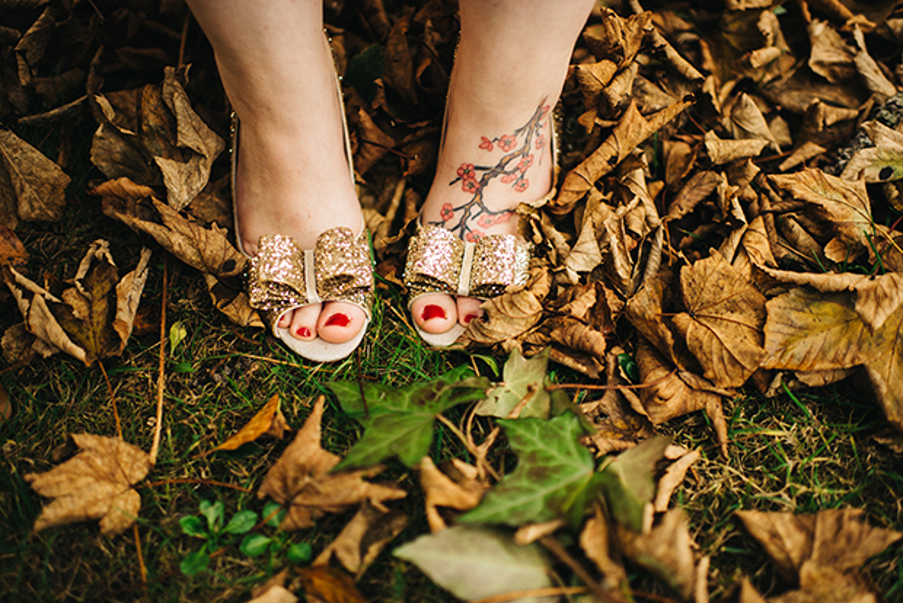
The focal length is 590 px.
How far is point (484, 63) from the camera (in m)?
0.394
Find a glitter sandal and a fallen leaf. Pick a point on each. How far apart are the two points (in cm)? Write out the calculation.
Glitter sandal: at (308, 273), depth ≈ 43.0 cm
Fallen leaf: at (402, 414), depth ≈ 34.2 cm
Offset in the image plane ≈ 11.5 cm
Depth offset = 43.0 - 34.2 = 8.8 cm
Total distance = √(offset in the image plane² + depth offset²) = √(11.5² + 8.8²) = 14.5 cm
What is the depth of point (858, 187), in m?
0.444
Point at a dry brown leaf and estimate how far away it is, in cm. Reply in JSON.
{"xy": [817, 539], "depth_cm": 33.0}
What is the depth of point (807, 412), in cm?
39.9
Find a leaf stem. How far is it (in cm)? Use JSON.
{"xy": [160, 370], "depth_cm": 40.3}
